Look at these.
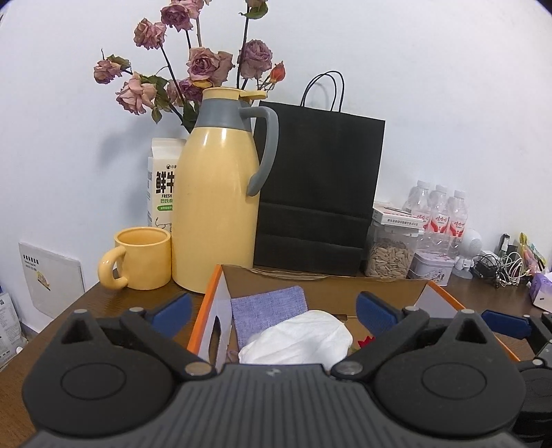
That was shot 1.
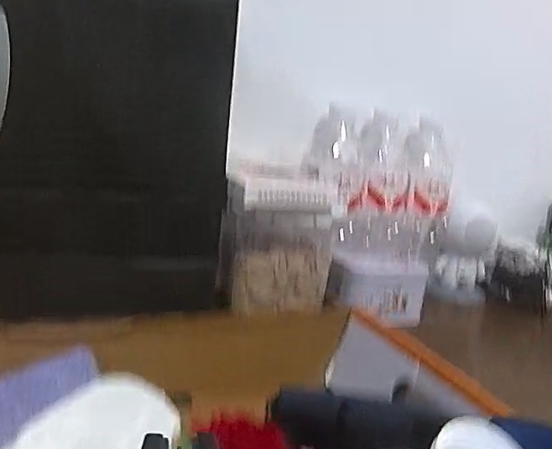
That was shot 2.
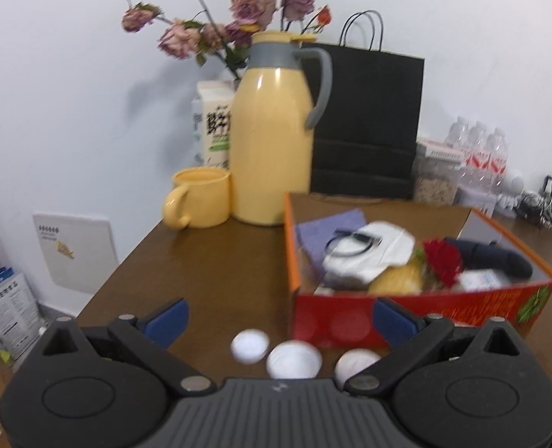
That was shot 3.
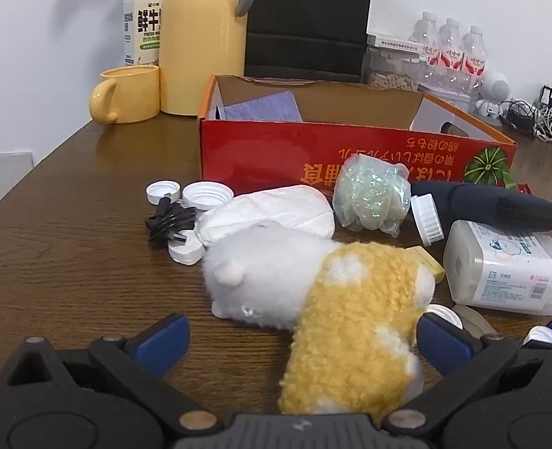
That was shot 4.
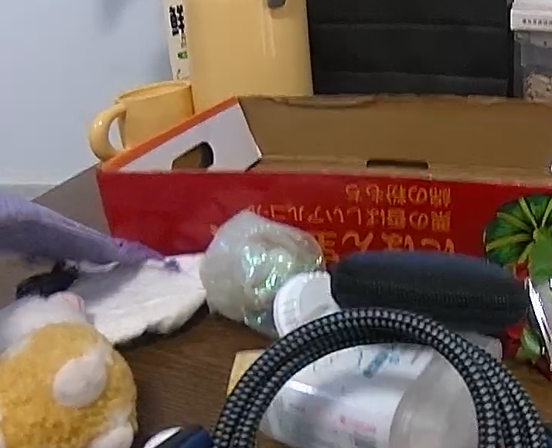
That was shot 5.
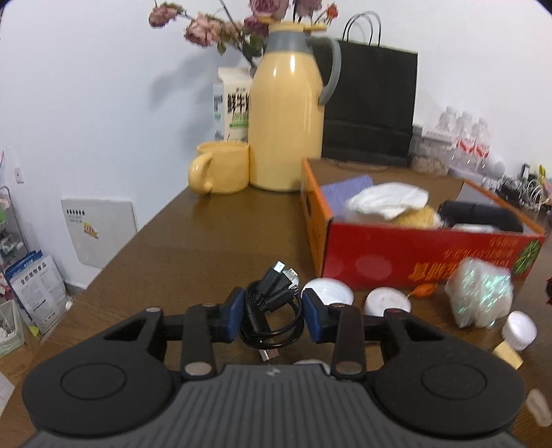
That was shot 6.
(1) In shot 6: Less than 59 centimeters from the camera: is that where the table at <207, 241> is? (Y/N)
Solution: Y
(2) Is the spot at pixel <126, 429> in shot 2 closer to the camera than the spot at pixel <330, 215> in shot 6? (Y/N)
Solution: N
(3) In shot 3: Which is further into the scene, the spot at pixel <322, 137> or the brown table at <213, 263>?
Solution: the spot at pixel <322, 137>
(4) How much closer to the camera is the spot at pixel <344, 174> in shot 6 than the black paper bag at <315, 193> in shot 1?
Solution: 9.4 centimeters
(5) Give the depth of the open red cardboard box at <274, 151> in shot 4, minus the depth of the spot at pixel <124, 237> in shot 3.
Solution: -53.6 centimeters
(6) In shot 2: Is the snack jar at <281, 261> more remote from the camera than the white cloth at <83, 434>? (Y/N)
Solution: Y
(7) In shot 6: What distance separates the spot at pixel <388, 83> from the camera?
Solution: 46.5 centimeters
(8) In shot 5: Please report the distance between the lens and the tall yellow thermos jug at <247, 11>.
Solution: 57.9 centimeters
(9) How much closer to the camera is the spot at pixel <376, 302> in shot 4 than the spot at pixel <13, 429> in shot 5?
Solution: 5.2 centimeters
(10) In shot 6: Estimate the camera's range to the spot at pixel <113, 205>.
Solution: 79.6 centimeters
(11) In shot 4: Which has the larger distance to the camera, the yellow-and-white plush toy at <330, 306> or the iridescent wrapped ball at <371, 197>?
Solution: the iridescent wrapped ball
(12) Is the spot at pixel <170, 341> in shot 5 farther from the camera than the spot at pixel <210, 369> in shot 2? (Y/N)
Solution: N
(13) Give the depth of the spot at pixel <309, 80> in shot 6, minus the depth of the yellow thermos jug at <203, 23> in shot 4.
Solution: -7.6 centimeters
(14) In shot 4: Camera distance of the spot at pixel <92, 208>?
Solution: 29.1 centimeters
